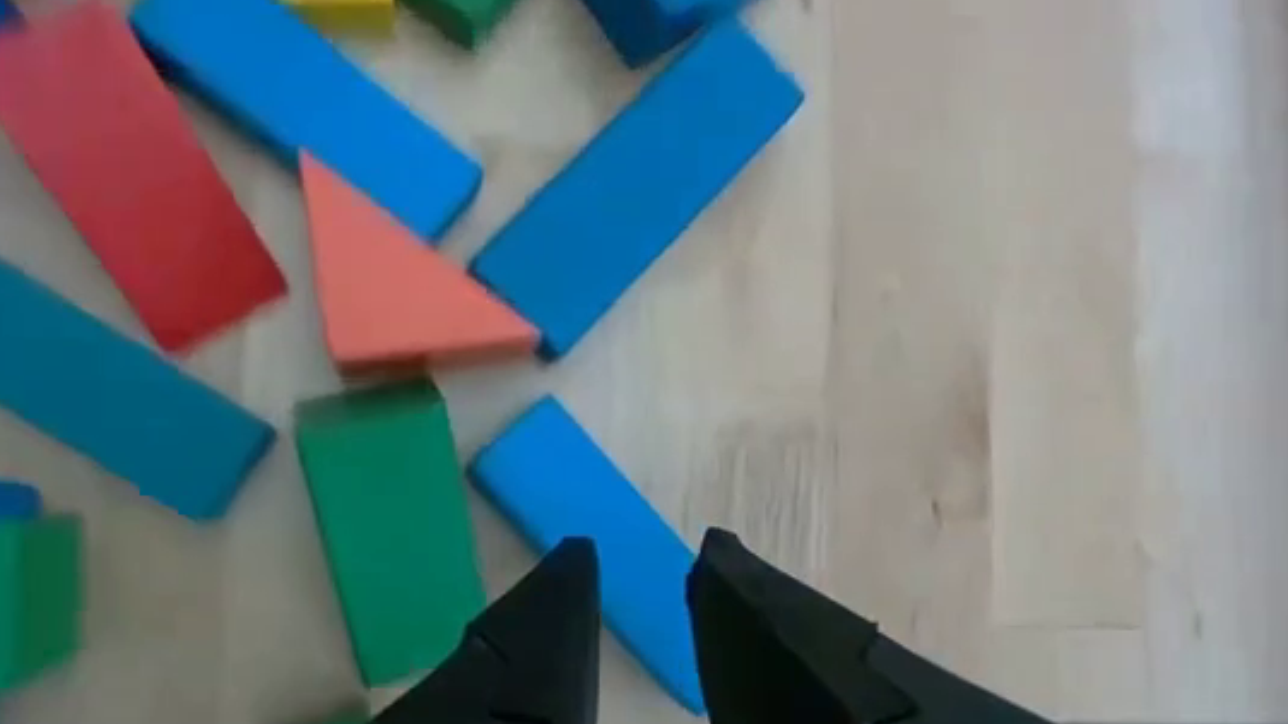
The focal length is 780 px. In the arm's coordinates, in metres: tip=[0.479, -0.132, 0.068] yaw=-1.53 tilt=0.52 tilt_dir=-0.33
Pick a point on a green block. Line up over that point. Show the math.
Green block: at (374, 436)
Spot straight below the gripper: (552, 549)
Offset right in the image ≈ -0.039 m
Offset up in the image ≈ 0.023 m
Image right, in the arm's axes = (cos(yaw), sin(yaw)) = (cos(-1.53), sin(-1.53)) = (0.041, -0.999)
Image up, in the arm's axes = (-sin(yaw), cos(yaw)) = (0.999, 0.041)
Move = offset right * image right + offset up * image up = -0.039 * (0.041, -0.999) + 0.023 * (0.999, 0.041) = (0.021, 0.040) m
Goal = tip + move = (0.479, -0.132) + (0.021, 0.040) = (0.500, -0.092) m
Distance to move = sqrt(0.021^2 + 0.040^2) = 0.045 m
Lined up before moving (within 0.02 m)? 0.045 >= 0.02, so no
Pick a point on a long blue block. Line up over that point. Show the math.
Long blue block: at (571, 251)
Spot straight below the gripper: (552, 549)
Offset right in the image ≈ 0.001 m
Offset up in the image ≈ 0.065 m
Image right, in the arm's axes = (cos(yaw), sin(yaw)) = (cos(-1.53), sin(-1.53)) = (0.041, -0.999)
Image up, in the arm's axes = (-sin(yaw), cos(yaw)) = (0.999, 0.041)
Move = offset right * image right + offset up * image up = 0.001 * (0.041, -0.999) + 0.065 * (0.999, 0.041) = (0.065, 0.002) m
Goal = tip + move = (0.479, -0.132) + (0.065, 0.002) = (0.544, -0.130) m
Distance to move = sqrt(0.065^2 + 0.002^2) = 0.065 m
Lined up before moving (within 0.02 m)? 0.065 >= 0.02, so no
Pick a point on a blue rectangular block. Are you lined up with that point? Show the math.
Blue rectangular block: at (229, 44)
Spot straight below the gripper: (552, 549)
Offset right in the image ≈ -0.071 m
Offset up in the image ≈ 0.103 m
Image right, in the arm's axes = (cos(yaw), sin(yaw)) = (cos(-1.53), sin(-1.53)) = (0.041, -0.999)
Image up, in the arm's axes = (-sin(yaw), cos(yaw)) = (0.999, 0.041)
Move = offset right * image right + offset up * image up = -0.071 * (0.041, -0.999) + 0.103 * (0.999, 0.041) = (0.100, 0.075) m
Goal = tip + move = (0.479, -0.132) + (0.100, 0.075) = (0.579, -0.057) m
Distance to move = sqrt(0.100^2 + 0.075^2) = 0.125 m
Lined up (within 0.02 m)? 0.125 >= 0.02, so no
